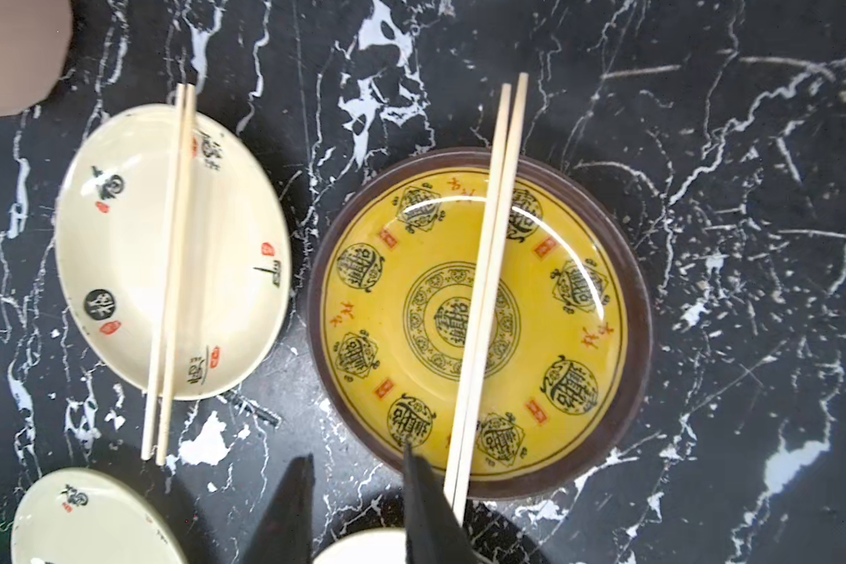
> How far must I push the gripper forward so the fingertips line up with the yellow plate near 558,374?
0.092 meters.
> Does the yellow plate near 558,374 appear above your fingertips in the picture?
Yes.
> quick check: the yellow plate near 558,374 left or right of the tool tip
Right.
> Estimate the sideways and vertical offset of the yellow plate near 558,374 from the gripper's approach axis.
0.088 meters right, 0.060 meters down.
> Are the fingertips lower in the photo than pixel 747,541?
No.
